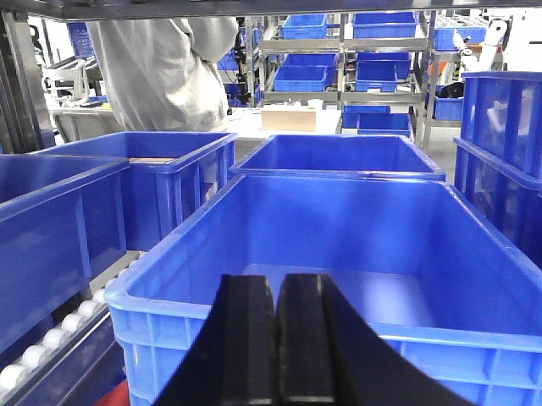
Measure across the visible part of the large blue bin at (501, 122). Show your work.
Actual size ≈ 15.6 cm
Edge pixels: (501, 72), (501, 158)
Apparent size = 158 - 72 = 86 px
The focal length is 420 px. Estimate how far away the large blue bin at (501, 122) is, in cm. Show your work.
Depth = focal length · actual size / apparent size = 420 · 15.6 / 86 = 76.2 cm
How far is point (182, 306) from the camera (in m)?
0.275
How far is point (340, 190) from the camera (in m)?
0.617
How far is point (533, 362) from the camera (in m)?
0.251
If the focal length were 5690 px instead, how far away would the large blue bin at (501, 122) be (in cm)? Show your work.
Depth = focal length · actual size / apparent size = 5690 · 15.6 / 86 = 1032.1 cm
